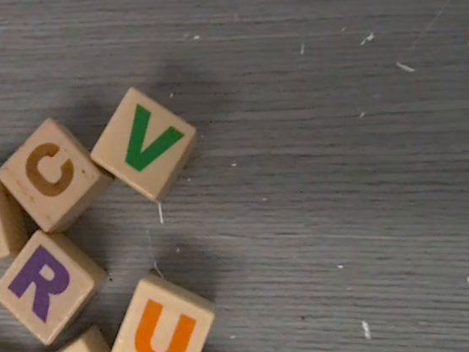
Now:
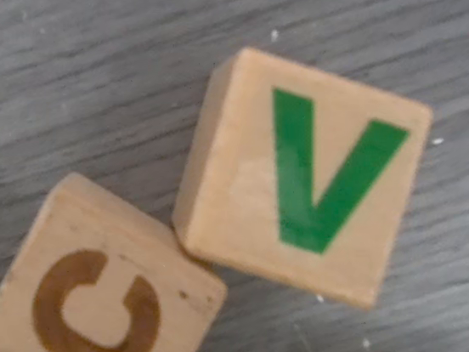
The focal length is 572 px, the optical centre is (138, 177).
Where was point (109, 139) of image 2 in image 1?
[87, 120]
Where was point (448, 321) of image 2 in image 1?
[219, 252]
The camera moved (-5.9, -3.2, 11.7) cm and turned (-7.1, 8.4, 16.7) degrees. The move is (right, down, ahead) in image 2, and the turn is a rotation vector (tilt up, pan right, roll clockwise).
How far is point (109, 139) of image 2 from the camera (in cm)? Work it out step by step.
In image 1: (87, 120)
Lens distortion: small
Without the rotation = (87, 120) rotated by (7.1, -8.4, -16.7) degrees = (-26, 76)
Disparity in x = -26 - 109 = -135 px
Pixels from centre = -26 - 138 = -164 px
Depth = (focal length · move right - pixels from centre · move ahead) / disparity = (572 · (-5.9) - (-164) · 11.7) / (-135) = (-3374.8 - (-1918.8)) / (-135) = -1456 / (-135) = 10.8 cm
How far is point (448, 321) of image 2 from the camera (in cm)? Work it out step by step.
In image 1: (219, 252)
Lens distortion: small, but non-square pixels can throw off triangulation
Depth ≈ 11.0 cm
